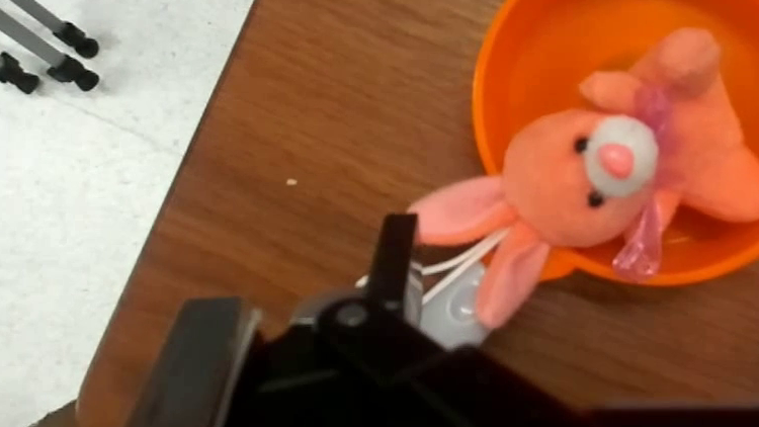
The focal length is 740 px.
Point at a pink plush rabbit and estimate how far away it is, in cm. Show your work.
Position in the image: (597, 179)
Endpoints: (553, 113), (639, 276)
Apparent size = sqrt((639 - 553)^2 + (276 - 113)^2) = 184 px
Actual size: about 4.4 cm
Distance from the camera = focal length * actual size / apparent size = 740 * 4.4 / 184 = 17.7 cm
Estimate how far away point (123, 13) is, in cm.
103.6
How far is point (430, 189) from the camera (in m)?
0.218
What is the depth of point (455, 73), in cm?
22.0
